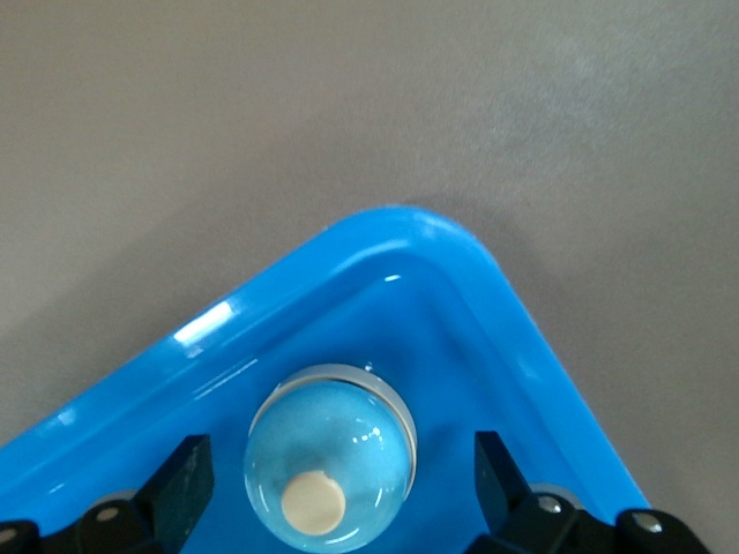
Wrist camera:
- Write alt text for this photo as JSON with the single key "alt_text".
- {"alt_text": "A shiny light-blue dome with a pale round top sits in the corner of a blue tray, between two black gripper fingers."}
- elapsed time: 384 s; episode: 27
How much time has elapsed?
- 384 s
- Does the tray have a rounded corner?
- Yes, it does.
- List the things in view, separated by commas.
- blue tray, light-blue domed object, black gripper fingers, grey surface
